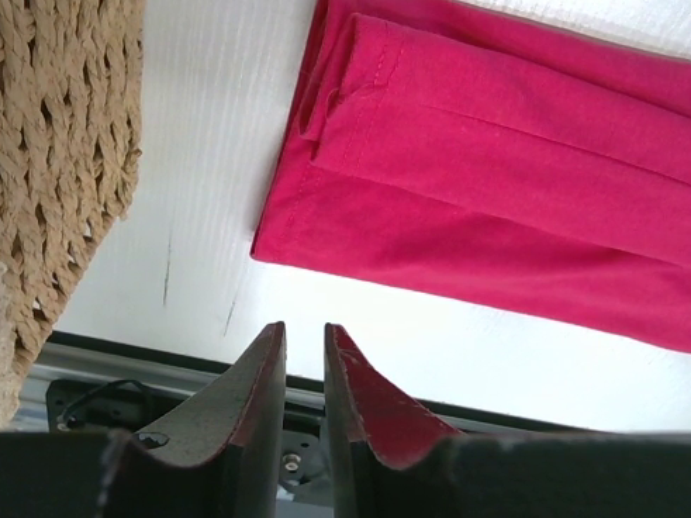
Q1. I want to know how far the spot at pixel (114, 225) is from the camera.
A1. 28.9 centimetres.

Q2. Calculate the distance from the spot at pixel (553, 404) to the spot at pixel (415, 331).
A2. 12.6 centimetres.

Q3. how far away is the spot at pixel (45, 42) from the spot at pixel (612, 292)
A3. 28.7 centimetres.

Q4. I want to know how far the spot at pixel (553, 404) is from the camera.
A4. 39.0 centimetres.

